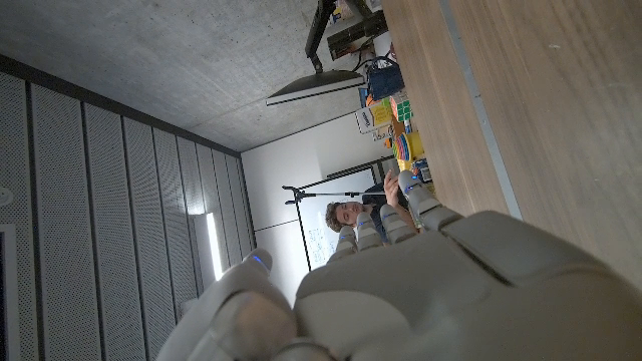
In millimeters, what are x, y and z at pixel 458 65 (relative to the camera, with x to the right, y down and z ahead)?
(179, -139, 279)

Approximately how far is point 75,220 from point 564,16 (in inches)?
68.06

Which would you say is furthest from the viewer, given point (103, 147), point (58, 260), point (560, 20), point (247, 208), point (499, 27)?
point (247, 208)

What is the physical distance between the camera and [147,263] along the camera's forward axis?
1439mm

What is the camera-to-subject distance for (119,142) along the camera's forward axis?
56.73 inches

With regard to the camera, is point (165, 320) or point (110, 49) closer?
point (110, 49)

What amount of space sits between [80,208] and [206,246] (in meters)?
0.85

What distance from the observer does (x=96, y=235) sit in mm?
1214

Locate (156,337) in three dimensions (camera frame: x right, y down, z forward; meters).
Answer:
(-0.990, 0.863, 1.388)

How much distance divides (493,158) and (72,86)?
1930 mm

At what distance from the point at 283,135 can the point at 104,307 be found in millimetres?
2018

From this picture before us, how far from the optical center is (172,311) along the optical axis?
152.2 cm

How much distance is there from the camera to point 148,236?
1491 millimetres

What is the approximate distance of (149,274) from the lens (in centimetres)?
144.1

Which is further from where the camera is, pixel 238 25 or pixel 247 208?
pixel 247 208

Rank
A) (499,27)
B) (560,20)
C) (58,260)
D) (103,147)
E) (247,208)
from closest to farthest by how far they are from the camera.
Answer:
(560,20) → (499,27) → (58,260) → (103,147) → (247,208)

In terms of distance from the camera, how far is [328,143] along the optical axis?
8.785 feet

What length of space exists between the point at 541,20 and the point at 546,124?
0.220 ft

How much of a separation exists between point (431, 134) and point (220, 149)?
2.37 m

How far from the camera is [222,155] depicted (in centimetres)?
245.5

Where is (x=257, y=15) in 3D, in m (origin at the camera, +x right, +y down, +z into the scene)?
(-0.311, -0.830, 1.179)

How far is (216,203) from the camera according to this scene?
219.1 cm

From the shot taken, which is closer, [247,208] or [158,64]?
[158,64]
